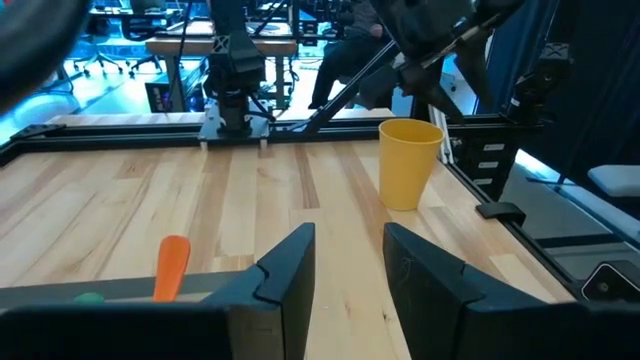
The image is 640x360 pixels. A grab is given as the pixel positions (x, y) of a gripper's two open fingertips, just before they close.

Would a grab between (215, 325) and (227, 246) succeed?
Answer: No

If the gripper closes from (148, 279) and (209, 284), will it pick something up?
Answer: Yes

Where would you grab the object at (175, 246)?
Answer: [[148, 283], [207, 284]]

